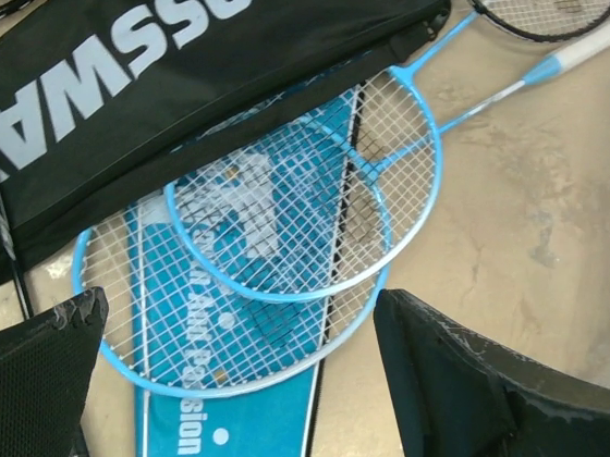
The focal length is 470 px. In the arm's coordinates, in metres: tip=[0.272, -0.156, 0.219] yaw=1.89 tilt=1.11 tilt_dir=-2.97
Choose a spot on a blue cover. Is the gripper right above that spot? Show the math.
Blue cover: at (239, 435)
Where the gripper would land: (183, 322)
Gap right in the image ≈ 0.041 m
Gap up in the image ≈ -0.075 m
Image right, in the arm's axes = (cos(yaw), sin(yaw)) = (cos(1.89), sin(1.89)) = (-0.314, 0.949)
Image up, in the arm's axes = (-sin(yaw), cos(yaw)) = (-0.949, -0.314)
Move = gap right × image right + gap up × image up = 0.041 × (-0.314, 0.949) + (-0.075) × (-0.949, -0.314) = (0.058, 0.062) m
Goal = tip + move = (0.272, -0.156) + (0.058, 0.062) = (0.330, -0.094) m
Distance to move = √(0.058² + 0.062²) = 0.085 m
Lined up (within 0.02 m)? 0.085 ≥ 0.02, so no
